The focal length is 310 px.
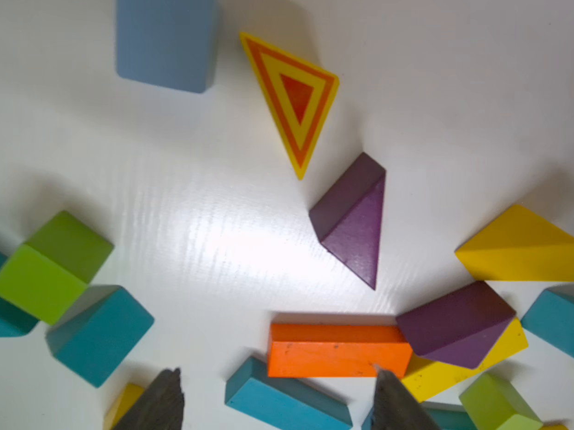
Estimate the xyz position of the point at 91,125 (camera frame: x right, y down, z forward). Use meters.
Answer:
(-0.087, -0.037, 0.133)

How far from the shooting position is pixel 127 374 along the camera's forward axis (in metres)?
0.195

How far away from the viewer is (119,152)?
0.455ft

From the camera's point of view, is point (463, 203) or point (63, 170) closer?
point (63, 170)

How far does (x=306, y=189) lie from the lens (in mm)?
158

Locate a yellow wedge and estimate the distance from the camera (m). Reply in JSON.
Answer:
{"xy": [291, 99], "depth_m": 0.112}

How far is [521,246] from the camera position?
0.160 metres

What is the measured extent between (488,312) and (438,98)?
0.381 feet

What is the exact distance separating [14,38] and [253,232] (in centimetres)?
12.5

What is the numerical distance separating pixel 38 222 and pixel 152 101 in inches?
3.29

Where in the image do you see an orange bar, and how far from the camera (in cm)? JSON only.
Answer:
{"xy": [340, 351], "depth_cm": 18.8}

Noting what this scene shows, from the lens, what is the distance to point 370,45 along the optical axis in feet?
0.441

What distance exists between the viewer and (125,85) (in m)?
0.128

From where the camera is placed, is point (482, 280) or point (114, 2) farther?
point (482, 280)

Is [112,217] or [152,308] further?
[152,308]

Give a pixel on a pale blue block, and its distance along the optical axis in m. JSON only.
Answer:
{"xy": [167, 29], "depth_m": 0.097}

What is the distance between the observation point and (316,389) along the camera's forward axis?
0.222m

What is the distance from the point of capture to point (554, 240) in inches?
5.94

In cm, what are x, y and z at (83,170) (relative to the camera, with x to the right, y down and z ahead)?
(-9.5, -2.0, 14.1)

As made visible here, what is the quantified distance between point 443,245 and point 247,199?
117 millimetres
